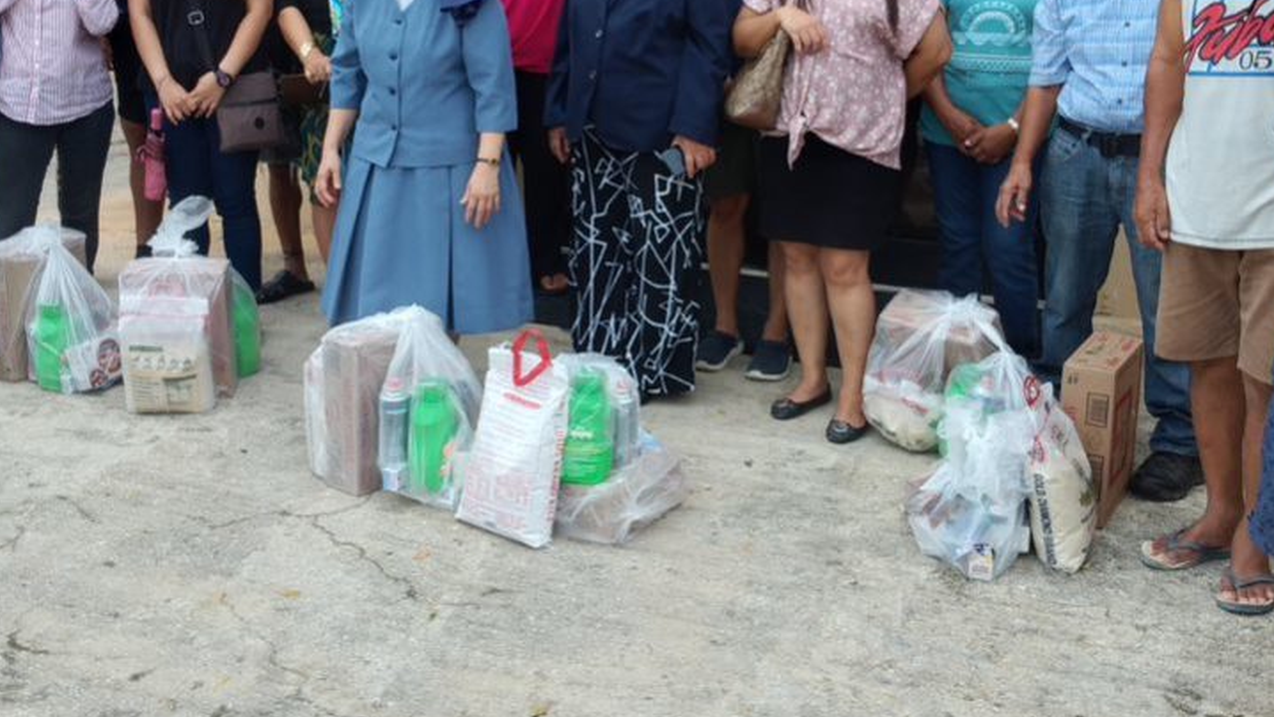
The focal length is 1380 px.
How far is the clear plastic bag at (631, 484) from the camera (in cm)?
356.8
